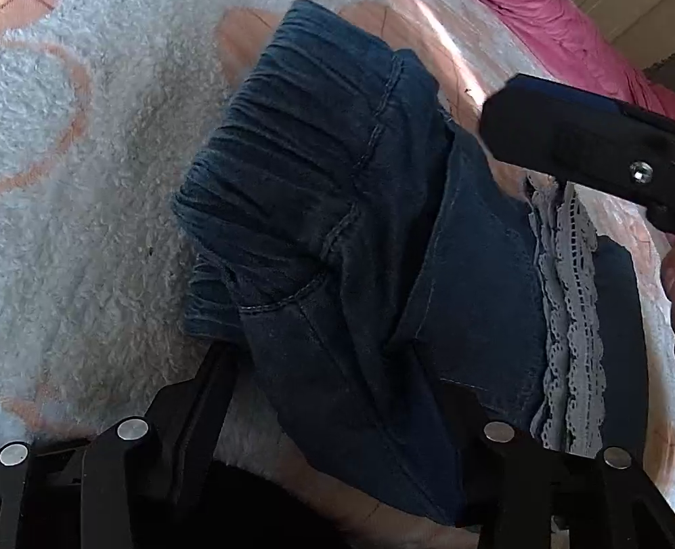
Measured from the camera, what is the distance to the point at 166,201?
0.376 feet

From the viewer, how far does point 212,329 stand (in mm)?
107

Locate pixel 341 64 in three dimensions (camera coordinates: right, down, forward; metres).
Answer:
(0.002, -0.055, 0.100)

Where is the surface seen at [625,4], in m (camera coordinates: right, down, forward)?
(2.060, -1.819, 1.919)

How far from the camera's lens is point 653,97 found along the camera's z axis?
92.4cm

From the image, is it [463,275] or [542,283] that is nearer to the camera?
[463,275]

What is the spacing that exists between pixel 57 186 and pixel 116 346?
48 millimetres

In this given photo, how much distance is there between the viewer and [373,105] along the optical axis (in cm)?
10.3

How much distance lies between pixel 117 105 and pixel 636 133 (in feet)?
0.476

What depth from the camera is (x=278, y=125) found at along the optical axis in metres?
0.090

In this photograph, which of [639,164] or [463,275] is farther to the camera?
[463,275]

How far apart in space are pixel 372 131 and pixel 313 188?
0.024 metres

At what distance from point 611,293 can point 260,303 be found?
0.893 ft

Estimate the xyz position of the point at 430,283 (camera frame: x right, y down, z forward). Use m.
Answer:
(0.026, 0.003, 0.116)

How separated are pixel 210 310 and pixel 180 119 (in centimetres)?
6.7

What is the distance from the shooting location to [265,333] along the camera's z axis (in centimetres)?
9.5

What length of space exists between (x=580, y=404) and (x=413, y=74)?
0.164 m

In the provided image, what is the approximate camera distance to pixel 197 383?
0.093 metres

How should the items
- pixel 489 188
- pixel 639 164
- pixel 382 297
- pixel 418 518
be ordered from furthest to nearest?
pixel 489 188
pixel 418 518
pixel 382 297
pixel 639 164

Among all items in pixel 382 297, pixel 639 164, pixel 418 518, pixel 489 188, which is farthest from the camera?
pixel 489 188

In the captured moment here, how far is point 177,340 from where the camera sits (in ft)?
0.356

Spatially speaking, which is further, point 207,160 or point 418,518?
point 418,518

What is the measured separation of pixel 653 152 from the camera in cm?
6.8
